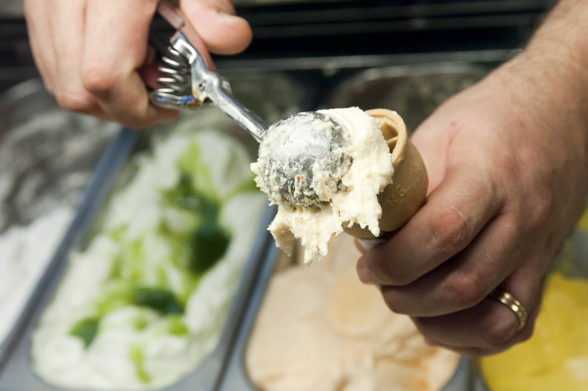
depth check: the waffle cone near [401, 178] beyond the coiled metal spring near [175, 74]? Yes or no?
no
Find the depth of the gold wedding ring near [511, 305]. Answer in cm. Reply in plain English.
The distance between the camera and the gold wedding ring near [511, 305] comes out to 36.7 centimetres.
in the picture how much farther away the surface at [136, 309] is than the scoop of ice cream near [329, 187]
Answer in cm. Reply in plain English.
Along the optical axis, the surface at [136, 309] is offset behind the scoop of ice cream near [329, 187] by 22.8 centimetres.
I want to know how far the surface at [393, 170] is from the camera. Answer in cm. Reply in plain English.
Measured from the camera, the surface at [393, 170] is 31.4 centimetres away.
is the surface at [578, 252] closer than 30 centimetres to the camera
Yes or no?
no
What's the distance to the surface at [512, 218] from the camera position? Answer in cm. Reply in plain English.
The surface at [512, 218] is at a depth of 35.5 centimetres.
